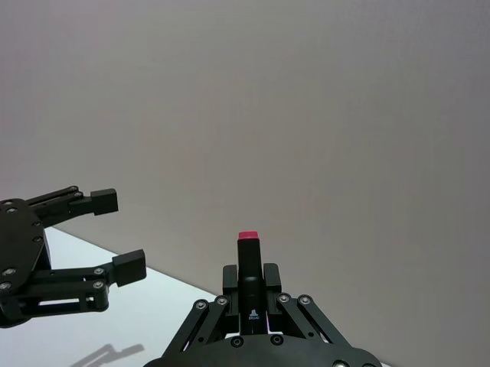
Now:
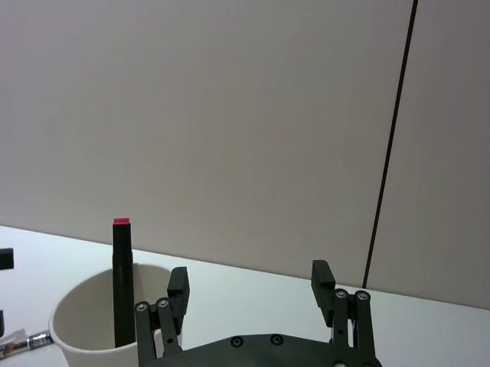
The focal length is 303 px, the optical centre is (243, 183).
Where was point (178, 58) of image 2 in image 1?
[313, 86]
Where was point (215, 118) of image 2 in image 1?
[348, 161]
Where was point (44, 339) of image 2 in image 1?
out of view
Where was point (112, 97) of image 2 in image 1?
[224, 123]
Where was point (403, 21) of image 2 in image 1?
out of view
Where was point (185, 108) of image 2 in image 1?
[311, 145]
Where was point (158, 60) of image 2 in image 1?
[287, 86]
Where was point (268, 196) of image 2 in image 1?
[403, 268]
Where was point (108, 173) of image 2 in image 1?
[202, 204]
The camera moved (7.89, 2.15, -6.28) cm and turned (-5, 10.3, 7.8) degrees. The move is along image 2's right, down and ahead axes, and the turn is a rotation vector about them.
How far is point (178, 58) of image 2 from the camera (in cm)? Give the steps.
Match in image 1: (313, 86)
Lens distortion: small
Corrected for the turn = (313, 86) rotated by (5, -10.3, -7.8) degrees = (243, 53)
Shift in x = 243 - 178 = 65 px
Pixels from centre = 243 - 243 = 0 px
Depth = (focal length × move right - pixels from centre × move ahead) / shift = (303 × 7.89 - 0 × (-6.28)) / 65 = (2390.67 - 0) / 65 = 2390.67 / 65 = 36.8 cm
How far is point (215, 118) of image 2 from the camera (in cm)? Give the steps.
Match in image 1: (348, 161)
Lens distortion: small
Corrected for the turn = (348, 161) rotated by (5, -10.3, -7.8) degrees = (285, 126)
Shift in x = 285 - 215 = 70 px
Pixels from centre = 285 - 243 = 42 px
Depth = (focal length × move right - pixels from centre × move ahead) / shift = (303 × 7.89 - 42 × (-6.28)) / 70 = (2390.67 - (-263.76)) / 70 = 2654.43 / 70 = 37.9 cm
